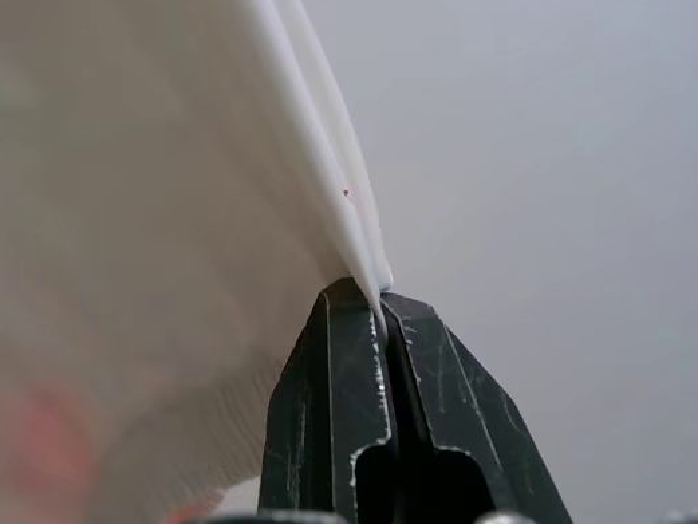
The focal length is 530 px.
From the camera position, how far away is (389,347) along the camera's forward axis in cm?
7.5

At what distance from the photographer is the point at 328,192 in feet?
0.25

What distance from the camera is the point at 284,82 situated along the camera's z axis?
7.1 centimetres

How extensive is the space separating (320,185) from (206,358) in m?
0.06

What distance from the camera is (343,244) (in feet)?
0.26

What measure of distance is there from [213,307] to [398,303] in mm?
47

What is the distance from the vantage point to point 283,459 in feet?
0.20

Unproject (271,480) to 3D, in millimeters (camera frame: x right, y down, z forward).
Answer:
(-9, 25, 59)

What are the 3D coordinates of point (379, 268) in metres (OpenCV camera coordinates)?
(0.005, 0.001, 0.081)

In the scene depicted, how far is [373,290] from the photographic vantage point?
7.9 centimetres

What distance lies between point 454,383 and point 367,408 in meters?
0.01

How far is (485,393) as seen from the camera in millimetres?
67

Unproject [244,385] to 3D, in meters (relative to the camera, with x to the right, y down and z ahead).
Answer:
(-0.022, 0.026, 0.111)

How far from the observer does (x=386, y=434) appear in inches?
2.40

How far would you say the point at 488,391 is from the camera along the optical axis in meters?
0.07

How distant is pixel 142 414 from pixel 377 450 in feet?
0.29

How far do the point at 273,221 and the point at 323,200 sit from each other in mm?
19
